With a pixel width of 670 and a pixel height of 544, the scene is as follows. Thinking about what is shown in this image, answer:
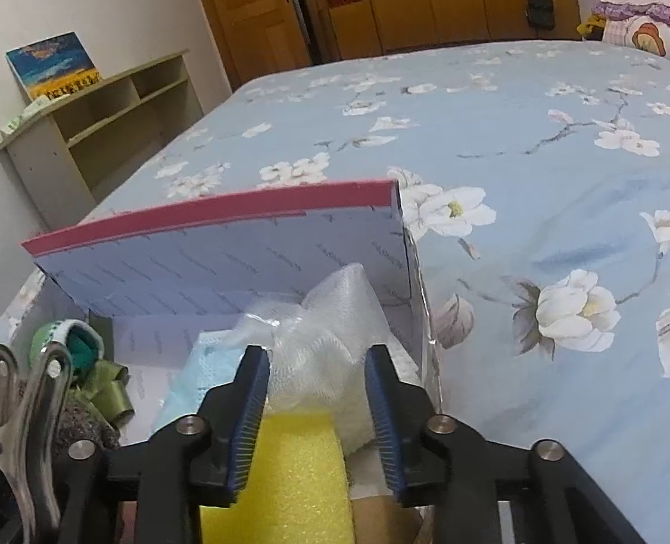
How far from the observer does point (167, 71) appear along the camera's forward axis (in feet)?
5.52

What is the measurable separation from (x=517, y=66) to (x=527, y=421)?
31.94 inches

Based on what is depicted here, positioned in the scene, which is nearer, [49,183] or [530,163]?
[530,163]

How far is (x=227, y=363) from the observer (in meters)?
0.17

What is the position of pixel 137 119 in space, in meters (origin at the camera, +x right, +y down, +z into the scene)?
(-1.124, -0.867, 1.745)

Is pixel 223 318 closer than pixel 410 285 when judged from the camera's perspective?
No

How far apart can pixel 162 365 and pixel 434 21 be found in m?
2.74

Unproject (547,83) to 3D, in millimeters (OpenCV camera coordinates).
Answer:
(401, -348, 535)

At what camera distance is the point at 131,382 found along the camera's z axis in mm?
206

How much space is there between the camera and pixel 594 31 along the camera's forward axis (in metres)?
1.26

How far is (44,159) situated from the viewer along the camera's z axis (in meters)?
1.00

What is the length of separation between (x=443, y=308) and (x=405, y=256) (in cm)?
4.3

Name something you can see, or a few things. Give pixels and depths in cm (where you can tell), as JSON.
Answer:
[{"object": "white mesh bow", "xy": [331, 333]}, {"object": "yellow sponge", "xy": [286, 511], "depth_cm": 9.1}]

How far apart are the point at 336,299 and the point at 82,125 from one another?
1.75m

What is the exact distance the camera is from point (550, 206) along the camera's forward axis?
257 millimetres

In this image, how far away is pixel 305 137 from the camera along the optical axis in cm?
48.8

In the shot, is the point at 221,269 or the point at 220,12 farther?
the point at 220,12

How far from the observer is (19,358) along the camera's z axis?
192mm
